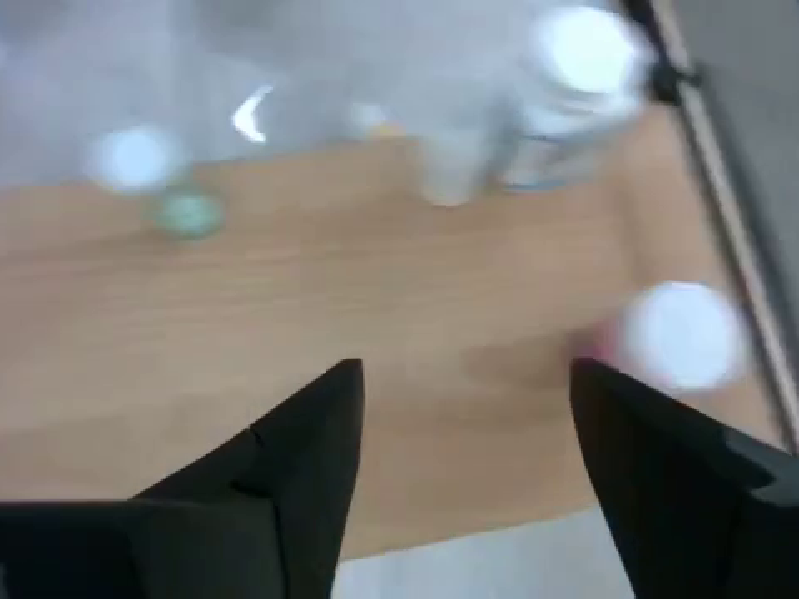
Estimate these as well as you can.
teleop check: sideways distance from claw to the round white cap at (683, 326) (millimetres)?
71 millimetres to the right.
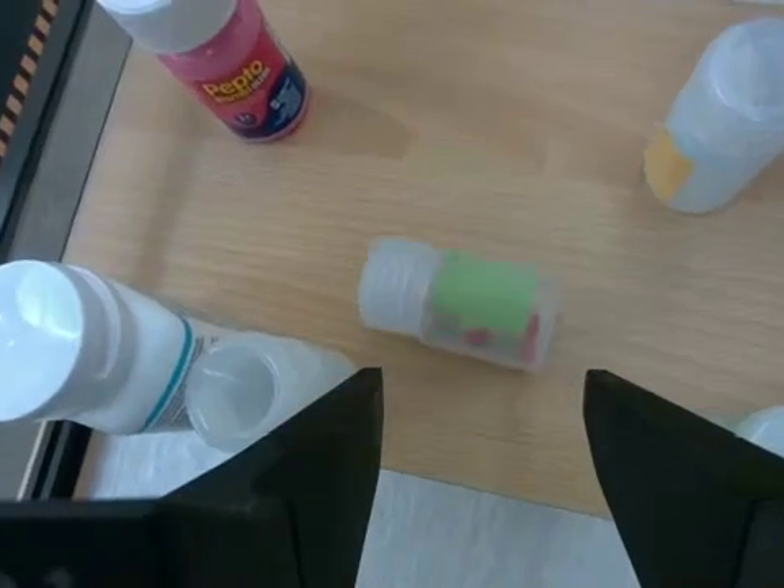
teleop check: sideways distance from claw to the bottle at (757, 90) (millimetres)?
73 millimetres to the right.
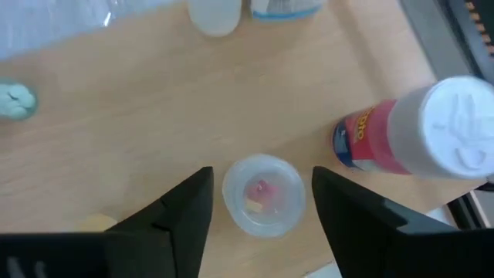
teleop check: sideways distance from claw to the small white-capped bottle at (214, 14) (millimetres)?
28 millimetres to the left.
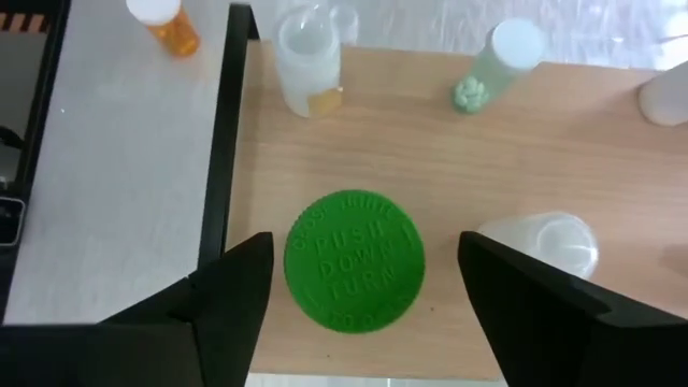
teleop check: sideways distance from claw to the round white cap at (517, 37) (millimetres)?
70 millimetres to the right.
